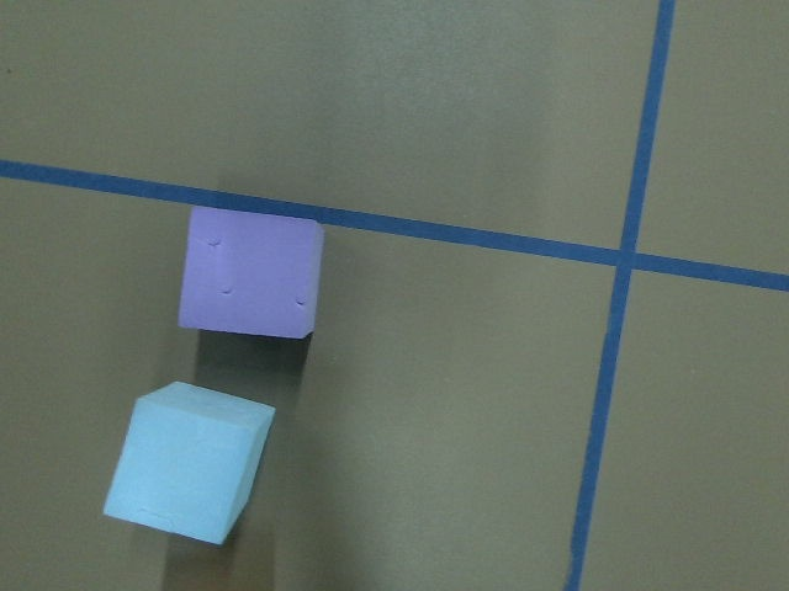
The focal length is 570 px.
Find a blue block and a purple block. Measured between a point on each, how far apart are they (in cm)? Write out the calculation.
Blue block: at (192, 448), depth ≈ 27.4 cm
Purple block: at (253, 264), depth ≈ 28.0 cm
Offset in the image plane ≈ 9.4 cm
Depth offset = 28.0 - 27.4 = 0.6 cm
Distance = √(offset in the image plane² + depth offset²) = √(9.4² + 0.6²) = 9.4 cm
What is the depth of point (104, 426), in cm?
33.6
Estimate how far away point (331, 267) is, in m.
0.341
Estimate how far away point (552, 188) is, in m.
0.347
